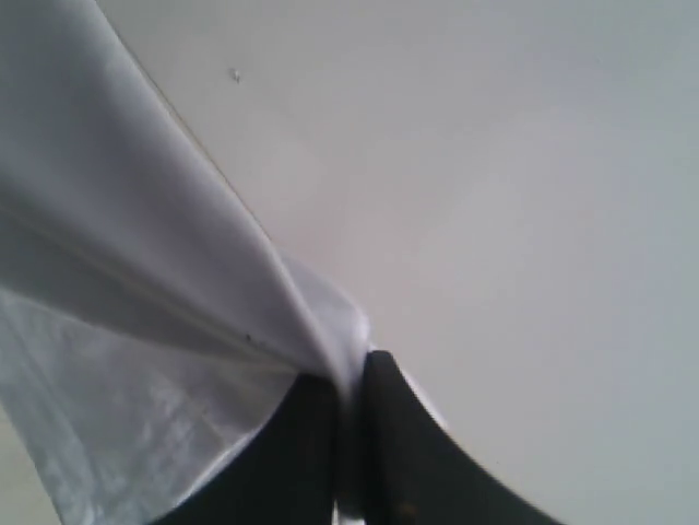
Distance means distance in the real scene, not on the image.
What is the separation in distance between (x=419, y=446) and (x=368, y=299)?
1.744ft

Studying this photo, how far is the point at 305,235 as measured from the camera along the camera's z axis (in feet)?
2.093

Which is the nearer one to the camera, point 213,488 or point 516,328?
point 213,488

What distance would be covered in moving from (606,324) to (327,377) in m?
0.403

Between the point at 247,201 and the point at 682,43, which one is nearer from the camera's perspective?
the point at 682,43

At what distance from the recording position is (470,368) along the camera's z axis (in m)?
0.549

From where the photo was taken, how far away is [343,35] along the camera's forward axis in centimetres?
49.5

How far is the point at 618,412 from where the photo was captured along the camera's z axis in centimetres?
45.9

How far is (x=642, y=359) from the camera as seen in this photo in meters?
0.430

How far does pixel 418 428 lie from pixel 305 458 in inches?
0.77

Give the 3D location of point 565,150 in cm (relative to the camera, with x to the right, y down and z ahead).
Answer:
(16.5, -6.9, 41.1)

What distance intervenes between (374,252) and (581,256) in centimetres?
21.4

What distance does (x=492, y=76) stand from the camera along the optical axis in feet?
1.390

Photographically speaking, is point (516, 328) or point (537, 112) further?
point (516, 328)

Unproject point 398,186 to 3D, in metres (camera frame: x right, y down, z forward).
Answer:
(0.049, -0.053, 0.522)

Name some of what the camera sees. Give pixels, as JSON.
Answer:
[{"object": "T-shirt", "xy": [131, 273]}]

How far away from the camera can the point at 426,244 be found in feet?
1.730

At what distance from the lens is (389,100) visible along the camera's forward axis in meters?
0.490
